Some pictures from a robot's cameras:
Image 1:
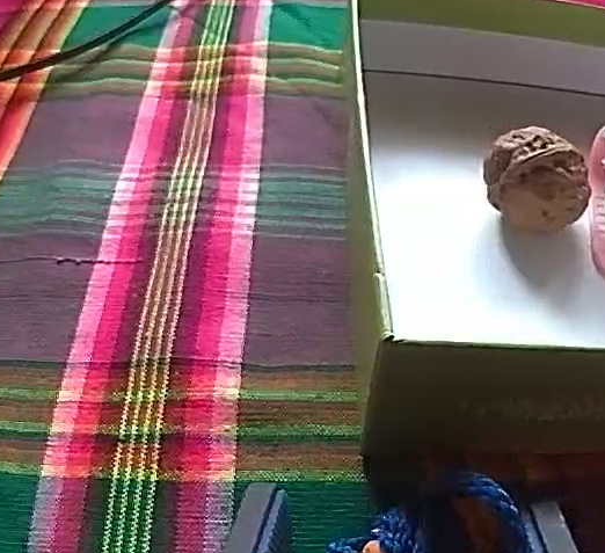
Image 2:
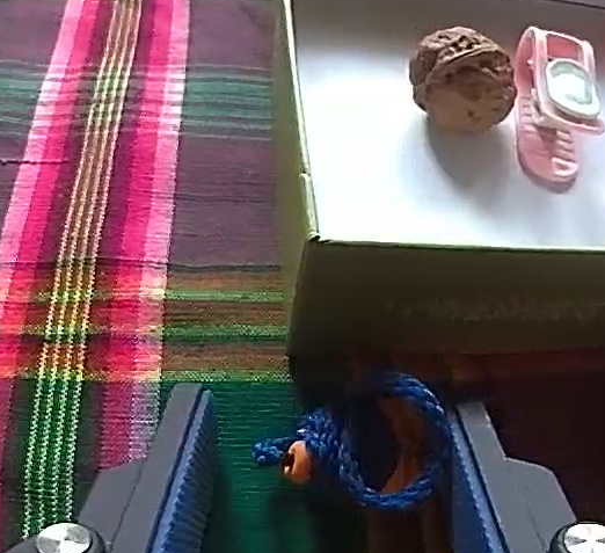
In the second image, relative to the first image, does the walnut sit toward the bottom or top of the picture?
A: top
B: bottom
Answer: A
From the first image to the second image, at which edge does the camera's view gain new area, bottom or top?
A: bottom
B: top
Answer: A
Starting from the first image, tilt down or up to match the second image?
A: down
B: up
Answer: A
